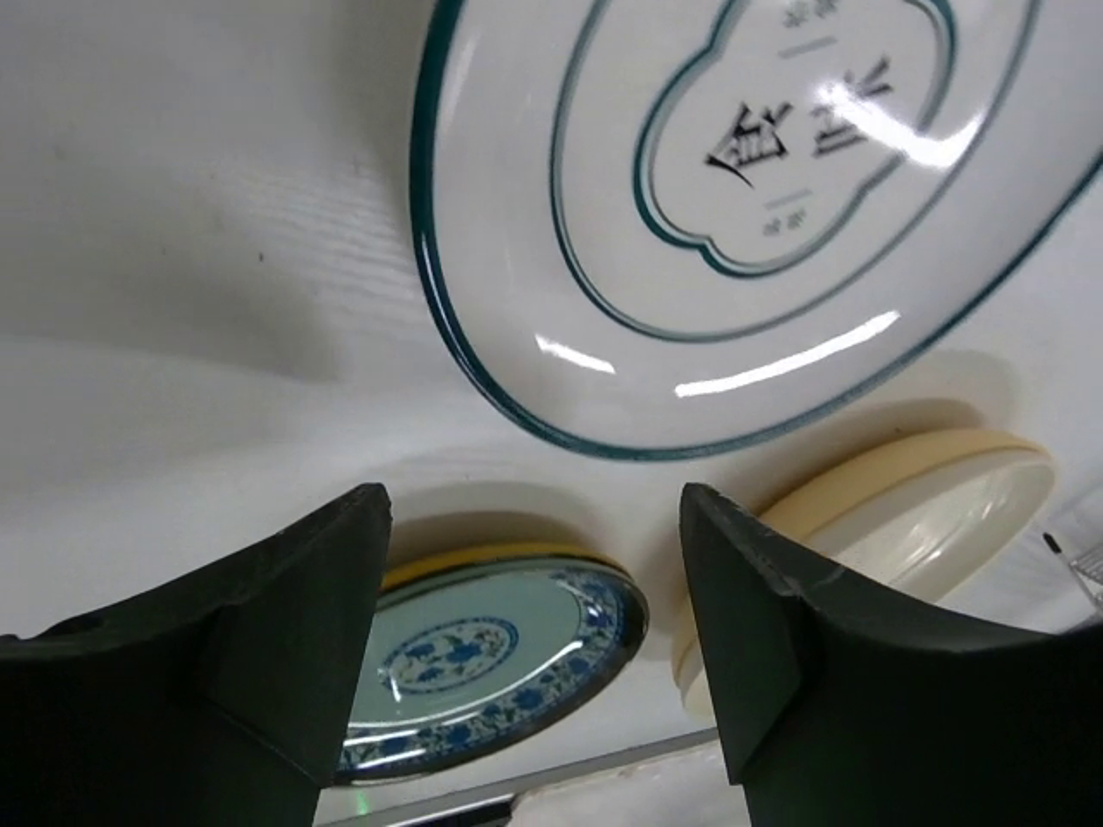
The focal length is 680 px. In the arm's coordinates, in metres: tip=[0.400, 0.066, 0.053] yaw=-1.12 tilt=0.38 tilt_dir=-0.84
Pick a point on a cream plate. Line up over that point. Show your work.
Cream plate: pixel (702, 214)
Going straight down, the gripper lands at: (480, 389)
Gap right in the picture ≈ 0.057 m
Gap up in the picture ≈ 0.039 m
Picture right, in the arm's axes = (cos(yaw), sin(yaw)) = (cos(-1.12), sin(-1.12)) = (0.436, -0.900)
Picture up, in the arm's axes = (-sin(yaw), cos(yaw)) = (0.900, 0.436)
Move = gap right · picture right + gap up · picture up = 0.057 · (0.436, -0.900) + 0.039 · (0.900, 0.436) = (0.060, -0.034) m
Goal = tip + move = (0.400, 0.066) + (0.060, -0.034) = (0.460, 0.032) m
Length of the move = √(0.060² + (-0.034)²) = 0.069 m
Lined up already (within 0.02 m)? 0.069 ≥ 0.02, so no
